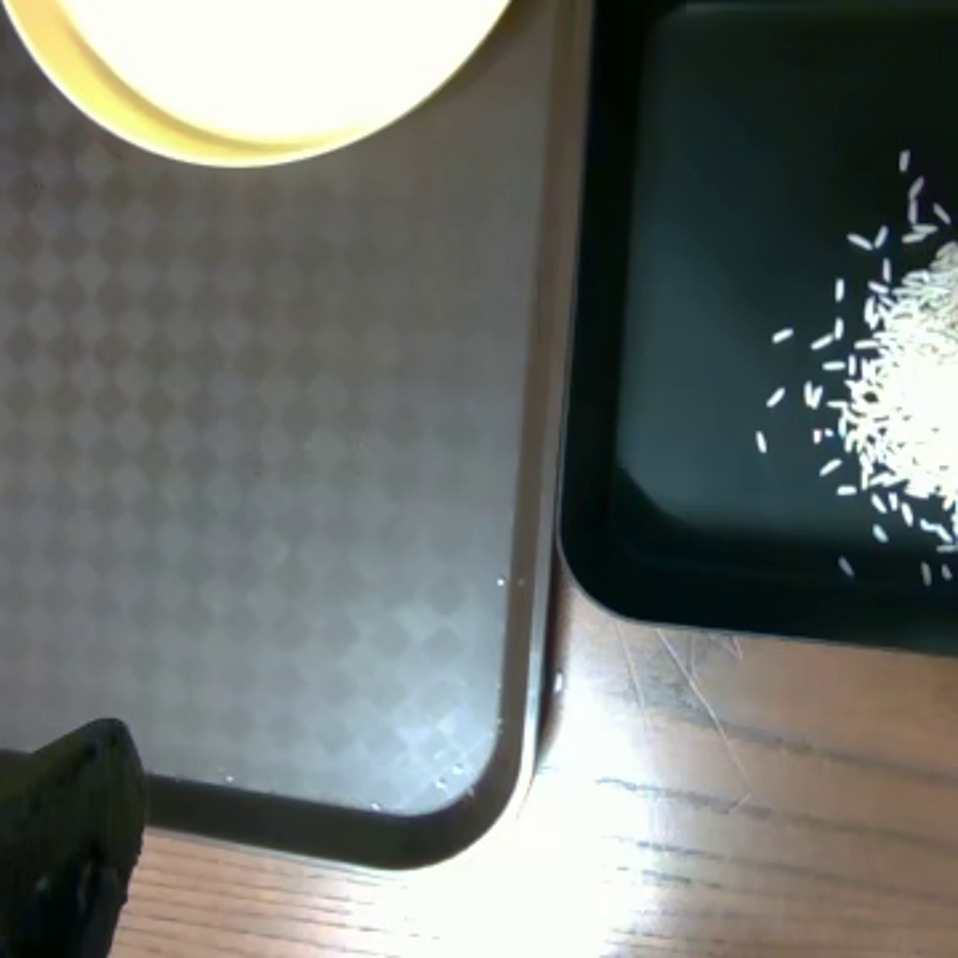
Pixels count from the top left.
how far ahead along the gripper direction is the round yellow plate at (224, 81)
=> Approximately 23.0 cm
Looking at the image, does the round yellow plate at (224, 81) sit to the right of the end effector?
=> No
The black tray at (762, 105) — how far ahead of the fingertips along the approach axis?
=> Approximately 20.2 cm
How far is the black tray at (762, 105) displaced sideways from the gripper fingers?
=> Right 6.0 cm
